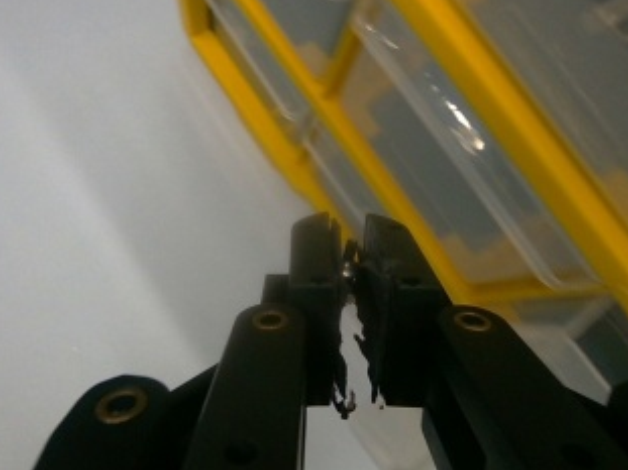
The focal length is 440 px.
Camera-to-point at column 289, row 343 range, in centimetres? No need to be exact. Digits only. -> 7
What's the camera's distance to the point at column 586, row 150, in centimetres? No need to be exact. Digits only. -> 12
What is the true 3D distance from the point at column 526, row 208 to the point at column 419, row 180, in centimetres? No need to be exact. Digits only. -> 6
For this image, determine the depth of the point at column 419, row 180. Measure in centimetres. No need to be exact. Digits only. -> 19
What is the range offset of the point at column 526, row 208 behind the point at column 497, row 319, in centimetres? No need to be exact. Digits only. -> 6
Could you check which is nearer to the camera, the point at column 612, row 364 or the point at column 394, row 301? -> point at column 394, row 301
